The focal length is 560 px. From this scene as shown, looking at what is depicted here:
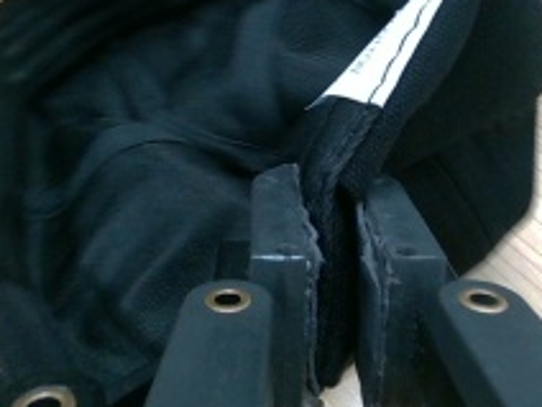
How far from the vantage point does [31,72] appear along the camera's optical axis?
0.675 ft

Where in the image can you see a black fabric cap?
[154,165]

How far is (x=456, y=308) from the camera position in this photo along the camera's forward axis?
0.224 ft

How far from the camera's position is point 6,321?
163 millimetres

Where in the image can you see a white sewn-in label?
[397, 34]

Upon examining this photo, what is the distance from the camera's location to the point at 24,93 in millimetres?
206

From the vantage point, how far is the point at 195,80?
0.205 m

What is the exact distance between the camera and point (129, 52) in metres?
0.214

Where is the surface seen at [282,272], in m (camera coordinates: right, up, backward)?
(0.002, -0.009, -0.076)

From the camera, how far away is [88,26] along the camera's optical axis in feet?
0.685

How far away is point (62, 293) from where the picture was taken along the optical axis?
17.0cm

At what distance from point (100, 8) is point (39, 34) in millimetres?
25

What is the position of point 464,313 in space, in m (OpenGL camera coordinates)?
(0.023, -0.013, -0.067)

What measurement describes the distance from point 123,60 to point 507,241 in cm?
15.3
